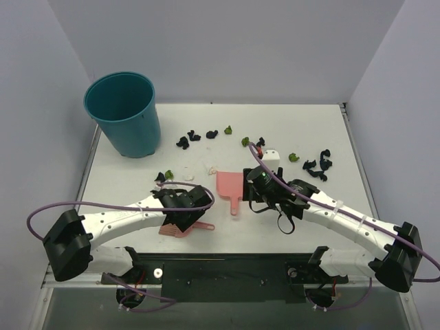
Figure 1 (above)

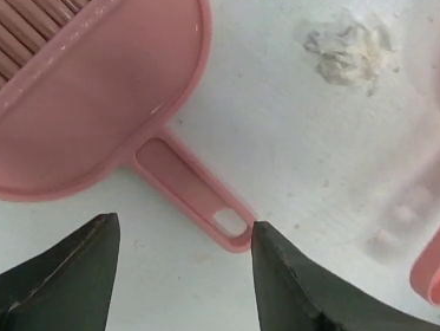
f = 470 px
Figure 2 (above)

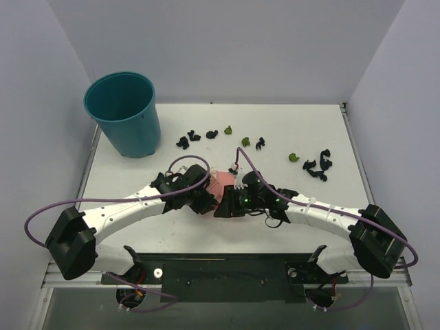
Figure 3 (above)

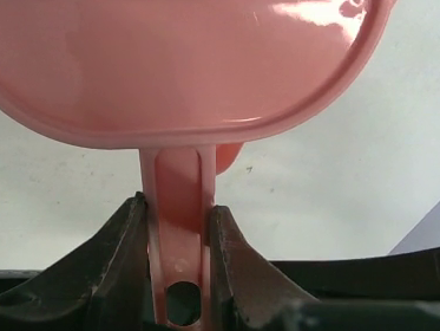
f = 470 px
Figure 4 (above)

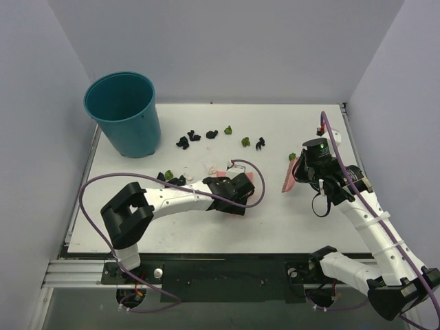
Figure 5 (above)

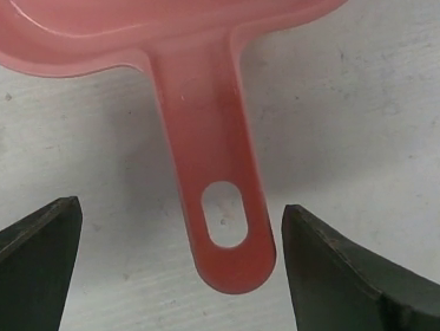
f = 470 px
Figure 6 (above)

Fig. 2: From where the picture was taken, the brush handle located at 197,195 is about 214 millimeters away.
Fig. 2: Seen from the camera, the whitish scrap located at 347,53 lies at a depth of 189 millimeters.
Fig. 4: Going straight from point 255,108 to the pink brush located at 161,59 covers 29 millimeters.
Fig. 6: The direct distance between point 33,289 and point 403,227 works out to 157 millimeters.
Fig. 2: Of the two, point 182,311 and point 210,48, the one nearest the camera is point 210,48.
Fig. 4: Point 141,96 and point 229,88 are 24 millimeters apart.
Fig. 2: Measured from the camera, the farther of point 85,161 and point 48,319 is point 85,161.
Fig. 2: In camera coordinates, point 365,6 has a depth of 193 millimeters.
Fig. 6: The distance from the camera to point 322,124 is 184 millimeters.
